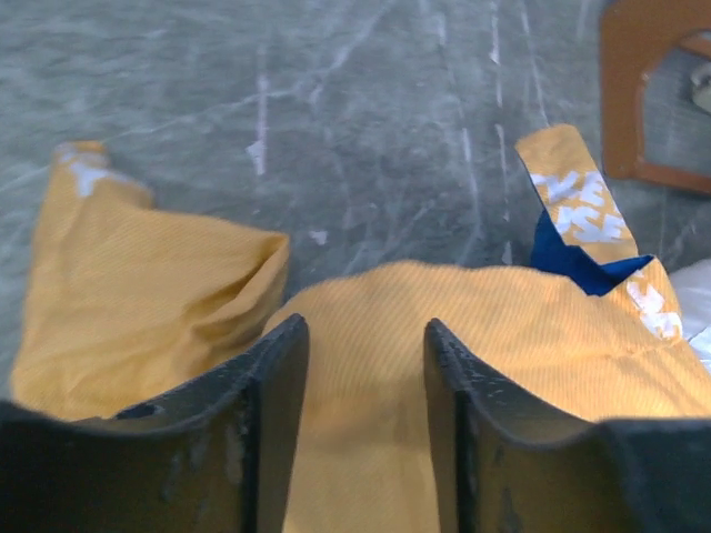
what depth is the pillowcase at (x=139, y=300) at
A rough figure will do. Around 287 millimetres.
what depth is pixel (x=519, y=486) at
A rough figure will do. Around 49 millimetres.
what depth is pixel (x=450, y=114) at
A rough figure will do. Around 432 millimetres.
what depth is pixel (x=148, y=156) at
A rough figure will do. Around 350 millimetres.
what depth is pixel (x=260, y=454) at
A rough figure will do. Around 88 millimetres.
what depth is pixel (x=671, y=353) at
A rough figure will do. Around 226 millimetres.
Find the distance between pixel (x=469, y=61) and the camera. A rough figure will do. Around 444 millimetres.
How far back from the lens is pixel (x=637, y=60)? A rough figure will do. Around 455 millimetres.
